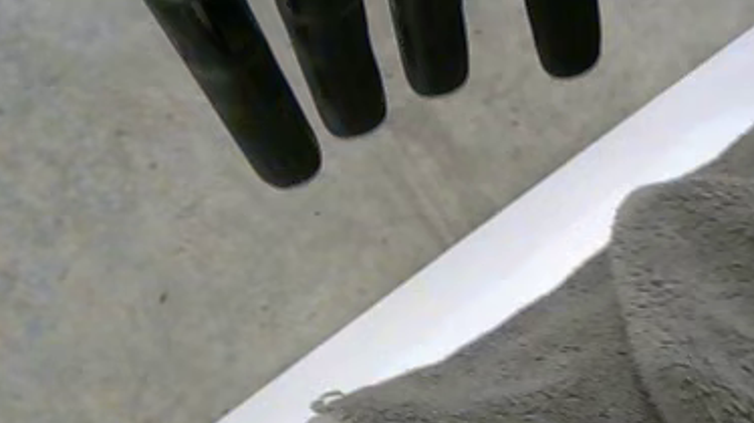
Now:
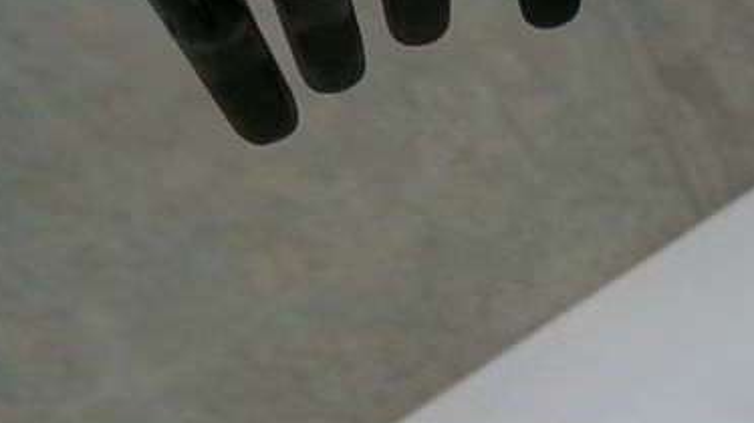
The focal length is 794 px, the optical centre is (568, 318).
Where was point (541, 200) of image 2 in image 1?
[276, 245]
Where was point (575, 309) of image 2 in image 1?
[322, 345]
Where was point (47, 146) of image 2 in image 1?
out of view
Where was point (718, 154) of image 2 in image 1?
[454, 187]
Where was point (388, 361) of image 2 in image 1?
[131, 414]
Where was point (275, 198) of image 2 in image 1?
out of view
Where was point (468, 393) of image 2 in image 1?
out of view
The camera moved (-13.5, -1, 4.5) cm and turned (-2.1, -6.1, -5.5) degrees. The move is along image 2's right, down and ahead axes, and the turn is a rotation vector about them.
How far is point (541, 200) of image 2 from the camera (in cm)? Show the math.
In image 1: (276, 245)
Lens distortion: small
With the camera's turn undone = (276, 245) rotated by (2.1, 6.1, 5.5) degrees = (377, 195)
Shift in x = 377 − 541 = -164 px
Pixels from centre = 377 − 568 = -191 px
Depth = (focal length × move right − pixels from centre × move ahead) / shift = (794 × (-13.5) − (-191) × 4.5) / (-164) = (-10719 − (-859.5)) / (-164) = -9859.5 / (-164) = 60.1 cm
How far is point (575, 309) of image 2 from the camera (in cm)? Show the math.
In image 1: (322, 345)
Lens distortion: small
With the camera's turn undone = (322, 345) rotated by (2.1, 6.1, 5.5) degrees = (412, 296)
Shift in x = 412 − 575 = -163 px
Pixels from centre = 412 − 568 = -156 px
Depth = (focal length × move right − pixels from centre × move ahead) / shift = (794 × (-13.5) − (-156) × 4.5) / (-163) = (-10719 − (-702)) / (-163) = -10017 / (-163) = 61.5 cm
